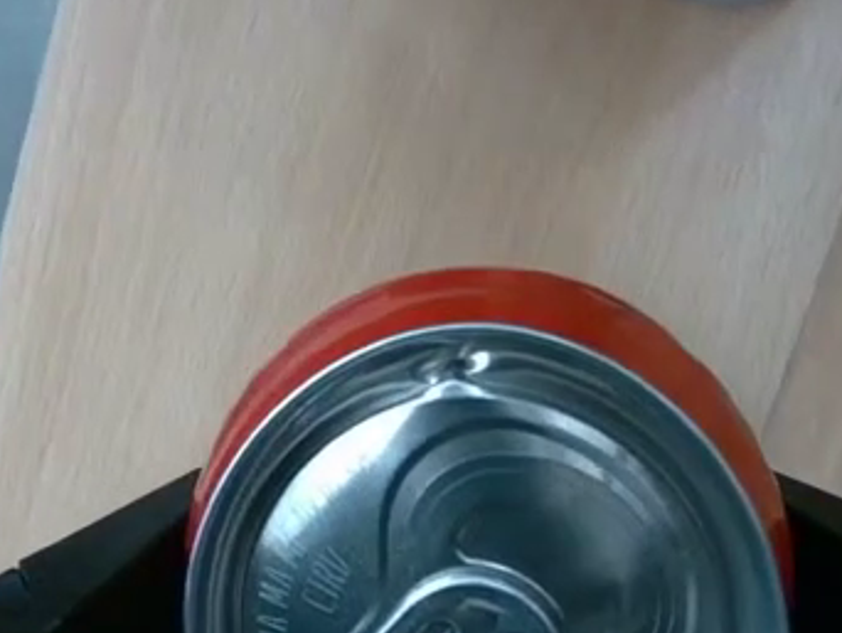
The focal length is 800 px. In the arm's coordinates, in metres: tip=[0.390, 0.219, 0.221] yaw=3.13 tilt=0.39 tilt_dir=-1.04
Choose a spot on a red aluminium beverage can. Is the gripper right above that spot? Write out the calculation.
Red aluminium beverage can: pixel (491, 567)
Where the gripper would land: (485, 505)
Error right in the picture ≈ 0.003 m
Error up in the picture ≈ -0.001 m
Picture right, in the arm's axes = (cos(yaw), sin(yaw)) = (cos(3.13), sin(3.13)) = (-1.000, 0.012)
Picture up, in the arm's axes = (-sin(yaw), cos(yaw)) = (-0.012, -1.000)
Move = error right × picture right + error up × picture up = 0.003 × (-1.000, 0.012) + (-0.001) × (-0.012, -1.000) = (-0.003, 0.001) m
New position = tip + move = (0.390, 0.219) + (-0.003, 0.001) = (0.387, 0.220) m
Length of the move = √((-0.003)² + 0.001²) = 0.003 m
Lined up (within 0.02 m)? 0.003 < 0.02, so yes
